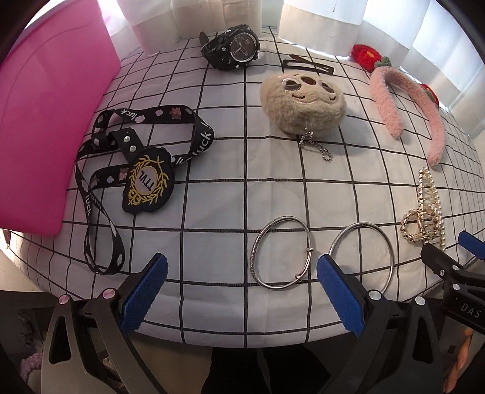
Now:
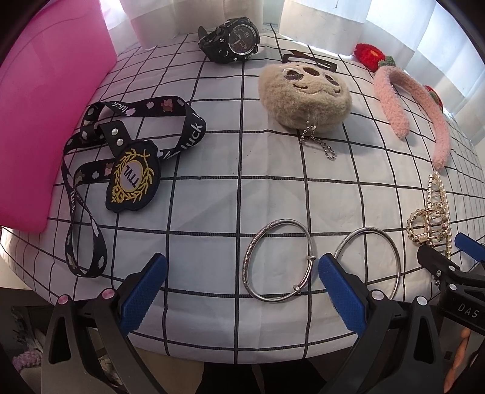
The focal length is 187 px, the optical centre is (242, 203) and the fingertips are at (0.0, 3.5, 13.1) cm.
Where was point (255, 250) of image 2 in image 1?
[261, 244]
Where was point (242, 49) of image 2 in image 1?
[243, 56]
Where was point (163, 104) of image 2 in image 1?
[172, 112]
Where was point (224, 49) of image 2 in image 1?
[226, 57]
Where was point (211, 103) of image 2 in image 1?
[217, 110]
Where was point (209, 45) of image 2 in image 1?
[211, 53]
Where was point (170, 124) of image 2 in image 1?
[179, 131]
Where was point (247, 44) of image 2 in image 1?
[248, 51]
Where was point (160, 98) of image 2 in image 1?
[168, 106]
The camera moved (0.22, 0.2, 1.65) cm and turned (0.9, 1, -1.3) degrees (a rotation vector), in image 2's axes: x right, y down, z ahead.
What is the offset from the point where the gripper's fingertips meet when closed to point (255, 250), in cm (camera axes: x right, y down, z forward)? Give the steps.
Same point in image 1: (261, 244)
Lens distortion: small
With the camera's turn undone = (261, 244) rotated by (-0.9, -1, 1.3) degrees = (257, 247)
Parallax in y = 247 - 250 = -3 px, too small to triangulate
Depth ≈ 11.3 cm
Right of the camera = (x - centre x) * depth / focal length = (255 - 242) * 11.3 / 187 = 0.8 cm
Down from the camera = (y - centre y) * depth / focal length = (250 - 203) * 11.3 / 187 = 2.8 cm
Offset = (right, down, depth) - fingertips = (0.8, 2.8, 11.3) - (0.0, 3.5, 13.1) = (0.8, -0.7, -1.8) cm
Between the fingers? yes
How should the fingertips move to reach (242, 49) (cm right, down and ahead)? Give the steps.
Same point in image 1: (243, 56)
Lens distortion: too large to triangulate
Depth ≈ 15.0 cm
Right of the camera ≈ -0.1 cm
Down from the camera ≈ -16.6 cm
Offset = (right, down, depth) - fingertips = (-0.1, -16.6, 15.0) - (0.0, 3.5, 13.1) = (-0.1, -20.1, 1.9) cm
Between the fingers? no
